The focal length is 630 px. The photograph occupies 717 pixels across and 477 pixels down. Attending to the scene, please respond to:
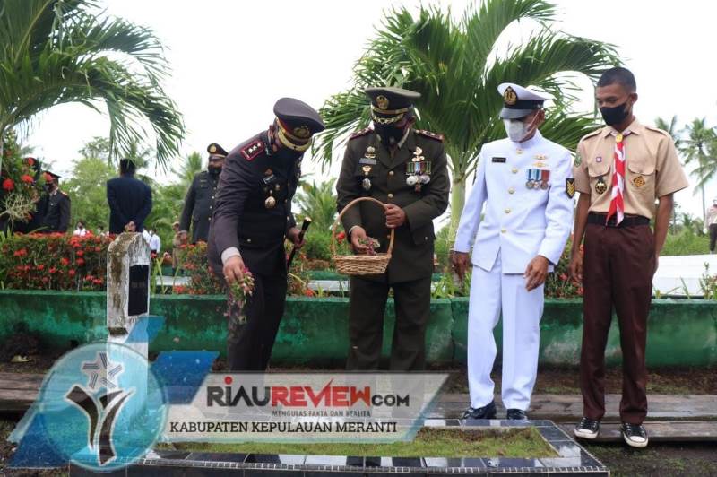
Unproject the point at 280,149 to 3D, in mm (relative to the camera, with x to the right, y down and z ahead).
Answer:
(-399, -459, 3232)

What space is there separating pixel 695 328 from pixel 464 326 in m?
1.85

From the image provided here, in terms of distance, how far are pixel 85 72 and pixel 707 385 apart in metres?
6.13

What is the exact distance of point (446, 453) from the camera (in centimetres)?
286

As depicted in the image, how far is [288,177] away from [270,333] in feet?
2.92

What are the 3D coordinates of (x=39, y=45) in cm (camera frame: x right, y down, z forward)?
(-338, -205, 665)

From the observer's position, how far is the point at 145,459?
2586 mm

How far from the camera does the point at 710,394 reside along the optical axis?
14.9 feet

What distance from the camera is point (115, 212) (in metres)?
7.62

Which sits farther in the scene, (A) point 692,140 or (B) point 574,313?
(A) point 692,140

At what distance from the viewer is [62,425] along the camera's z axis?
11.7ft

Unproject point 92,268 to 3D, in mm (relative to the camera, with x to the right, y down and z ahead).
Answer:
(-2355, 266, 5562)

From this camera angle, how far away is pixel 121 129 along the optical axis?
6.21 metres

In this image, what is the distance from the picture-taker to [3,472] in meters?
3.05

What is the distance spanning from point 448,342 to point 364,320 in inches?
58.5

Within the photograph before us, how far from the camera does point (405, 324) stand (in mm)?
3660

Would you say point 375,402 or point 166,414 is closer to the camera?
point 166,414

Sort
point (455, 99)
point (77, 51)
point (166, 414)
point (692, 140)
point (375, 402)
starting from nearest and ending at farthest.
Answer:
point (166, 414) < point (375, 402) < point (77, 51) < point (455, 99) < point (692, 140)

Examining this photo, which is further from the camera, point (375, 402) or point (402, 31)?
point (402, 31)

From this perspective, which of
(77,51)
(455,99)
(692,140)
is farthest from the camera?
(692,140)

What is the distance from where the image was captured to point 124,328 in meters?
2.85

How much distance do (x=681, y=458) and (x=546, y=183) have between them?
5.35 feet

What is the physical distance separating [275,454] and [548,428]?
1379 mm
